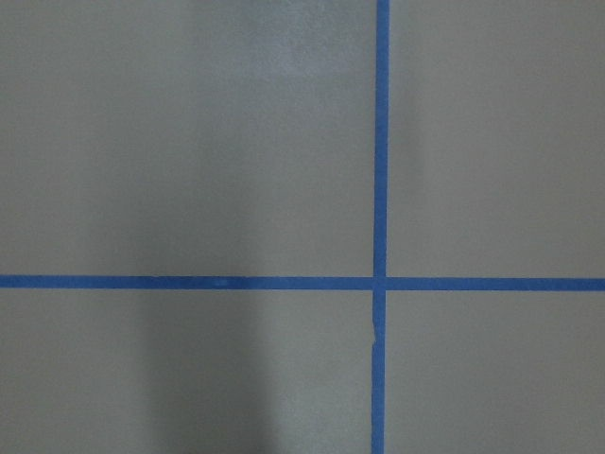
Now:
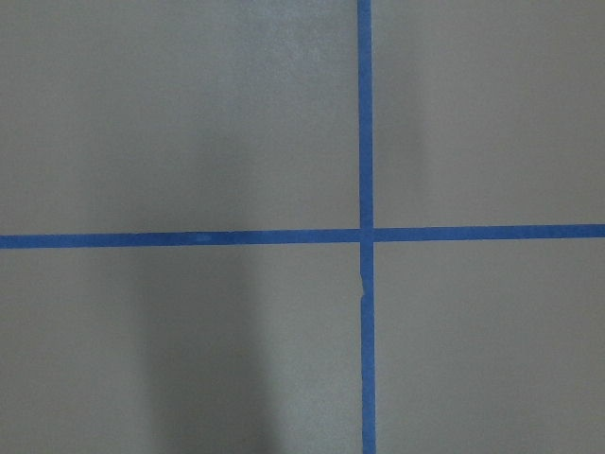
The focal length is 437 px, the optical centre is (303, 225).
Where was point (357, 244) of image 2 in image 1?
[370, 292]
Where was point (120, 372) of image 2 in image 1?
[134, 412]
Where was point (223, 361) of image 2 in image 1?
[236, 404]
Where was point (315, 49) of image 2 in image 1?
[334, 102]
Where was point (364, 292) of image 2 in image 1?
[376, 340]
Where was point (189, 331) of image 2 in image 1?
[203, 373]
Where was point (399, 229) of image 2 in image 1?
[412, 278]
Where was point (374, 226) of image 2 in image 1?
[387, 275]
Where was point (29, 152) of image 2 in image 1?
[53, 194]
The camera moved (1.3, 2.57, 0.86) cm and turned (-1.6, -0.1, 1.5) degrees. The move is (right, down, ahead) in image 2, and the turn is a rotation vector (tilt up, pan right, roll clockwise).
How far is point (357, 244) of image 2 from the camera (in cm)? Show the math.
Match in image 1: (370, 292)
Lens distortion: small
Without the rotation = (370, 292) rotated by (1.6, 0.1, -1.5) degrees = (372, 278)
Shift in y = 278 − 244 = 34 px
Pixels from centre = 278 − 225 = 53 px
Depth = (focal length × move down − pixels from centre × move ahead) / shift = (437 × 2.57 − 53 × 0.86) / 34 = (1123.09 − 45.58) / 34 = 1077.51 / 34 = 31.7 cm
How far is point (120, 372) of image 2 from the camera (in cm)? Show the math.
Match in image 1: (134, 412)
Lens distortion: small
Without the rotation = (134, 412) rotated by (1.6, 0.1, -1.5) degrees = (142, 402)
Shift in y = 402 − 372 = 30 px
Pixels from centre = 402 − 225 = 177 px
Depth = (focal length × move down − pixels from centre × move ahead) / shift = (437 × 2.57 − 177 × 0.86) / 30 = (1123.09 − 152.22) / 30 = 970.87 / 30 = 32.4 cm
